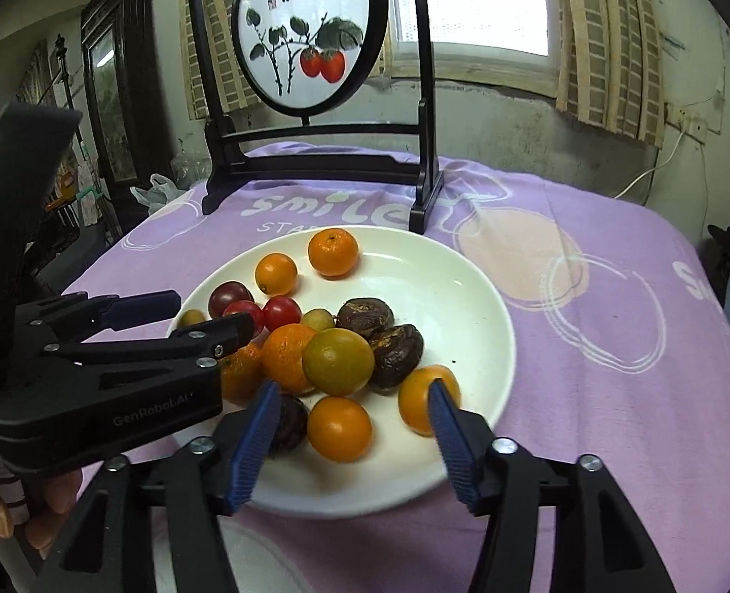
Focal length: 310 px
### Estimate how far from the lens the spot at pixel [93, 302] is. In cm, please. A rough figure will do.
approximately 12 cm

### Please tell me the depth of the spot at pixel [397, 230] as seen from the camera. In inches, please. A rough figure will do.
approximately 11 in

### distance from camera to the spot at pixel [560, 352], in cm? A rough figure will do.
approximately 21 cm

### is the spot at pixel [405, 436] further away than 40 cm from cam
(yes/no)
no

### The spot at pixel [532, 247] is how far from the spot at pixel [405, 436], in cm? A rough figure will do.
approximately 24 cm

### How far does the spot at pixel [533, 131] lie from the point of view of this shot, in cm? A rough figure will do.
approximately 76 cm

